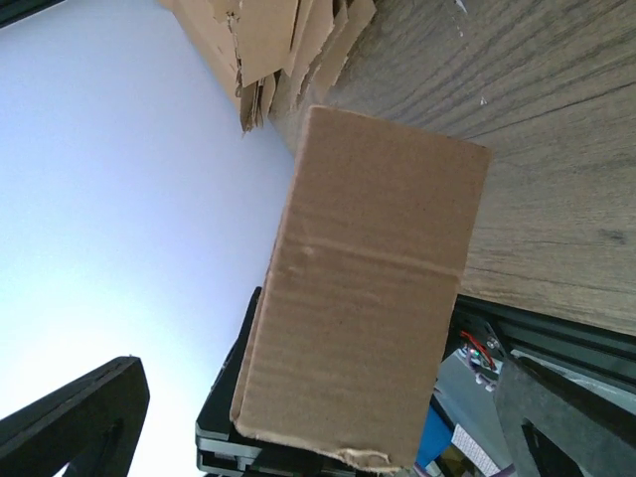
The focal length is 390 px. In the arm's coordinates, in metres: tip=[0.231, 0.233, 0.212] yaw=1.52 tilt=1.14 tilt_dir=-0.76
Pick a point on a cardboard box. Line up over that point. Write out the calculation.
Cardboard box: at (348, 337)
Going straight down, the gripper lands at: (407, 315)
Offset right in the picture: about -0.005 m
Offset up in the picture: about -0.004 m
Picture right, in the arm's axes = (cos(yaw), sin(yaw)) = (cos(1.52), sin(1.52)) = (0.051, 0.999)
Picture up, in the arm's axes = (-sin(yaw), cos(yaw)) = (-0.999, 0.051)
Move = offset right * picture right + offset up * picture up = -0.005 * (0.051, 0.999) + (-0.004) * (-0.999, 0.051) = (0.004, -0.005) m
Target = tip + move = (0.231, 0.233) + (0.004, -0.005) = (0.235, 0.228) m
Length of the move = sqrt(0.004^2 + (-0.005)^2) = 0.006 m
Lined up before moving (within 0.02 m)? 0.006 < 0.02, so yes
